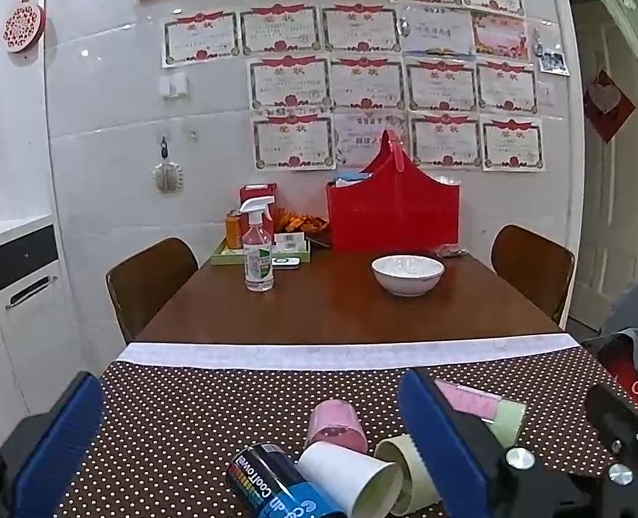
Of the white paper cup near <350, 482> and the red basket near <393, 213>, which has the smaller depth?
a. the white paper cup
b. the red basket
a.
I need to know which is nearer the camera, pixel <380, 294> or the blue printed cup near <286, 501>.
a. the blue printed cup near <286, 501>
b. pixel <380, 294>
a.
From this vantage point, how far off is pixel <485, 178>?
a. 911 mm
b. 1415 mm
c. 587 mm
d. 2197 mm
b.
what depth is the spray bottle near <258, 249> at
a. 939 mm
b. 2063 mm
a.
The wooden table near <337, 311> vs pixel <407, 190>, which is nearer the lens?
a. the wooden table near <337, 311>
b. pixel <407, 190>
a.
